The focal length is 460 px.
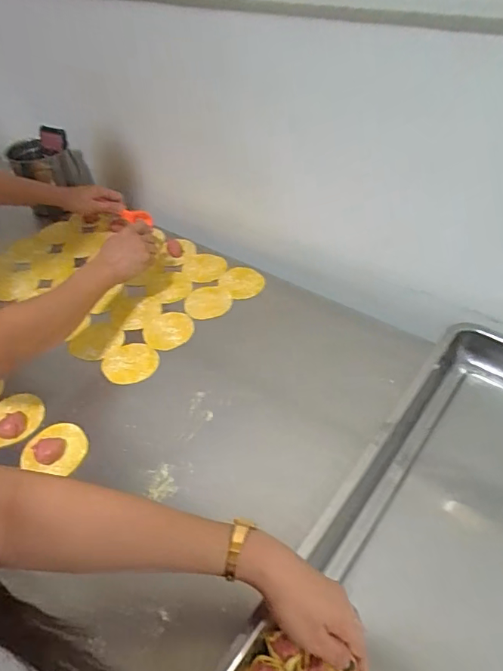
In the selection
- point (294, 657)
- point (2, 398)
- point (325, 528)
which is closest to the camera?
point (294, 657)

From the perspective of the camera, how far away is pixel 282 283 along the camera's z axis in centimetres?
84.8

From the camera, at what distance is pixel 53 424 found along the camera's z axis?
628 mm

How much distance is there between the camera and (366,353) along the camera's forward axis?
0.698 metres

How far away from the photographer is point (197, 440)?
0.606 metres

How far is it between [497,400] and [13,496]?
605mm

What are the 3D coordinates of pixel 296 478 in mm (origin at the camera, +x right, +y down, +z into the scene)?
(57, 181, 581)

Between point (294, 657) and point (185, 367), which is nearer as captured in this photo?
point (294, 657)

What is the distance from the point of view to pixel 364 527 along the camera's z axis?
0.519 meters

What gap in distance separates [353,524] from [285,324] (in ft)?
1.121

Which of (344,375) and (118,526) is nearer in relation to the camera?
(118,526)

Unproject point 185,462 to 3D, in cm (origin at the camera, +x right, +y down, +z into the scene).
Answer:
(-8.4, 16.1, 58.1)

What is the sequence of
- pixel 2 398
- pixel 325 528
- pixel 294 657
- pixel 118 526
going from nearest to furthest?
1. pixel 118 526
2. pixel 294 657
3. pixel 325 528
4. pixel 2 398

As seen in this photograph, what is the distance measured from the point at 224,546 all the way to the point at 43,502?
0.480 feet

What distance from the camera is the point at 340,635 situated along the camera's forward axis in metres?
0.377

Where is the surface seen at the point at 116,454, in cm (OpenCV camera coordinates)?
(-17.6, 15.5, 59.6)

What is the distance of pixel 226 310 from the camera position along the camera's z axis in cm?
77.4

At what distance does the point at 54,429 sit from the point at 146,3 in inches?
25.94

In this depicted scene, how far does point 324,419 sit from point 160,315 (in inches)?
12.90

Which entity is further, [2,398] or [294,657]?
[2,398]

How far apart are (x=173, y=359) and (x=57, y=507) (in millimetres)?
375

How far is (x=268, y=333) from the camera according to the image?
737mm

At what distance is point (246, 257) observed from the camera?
0.873 metres
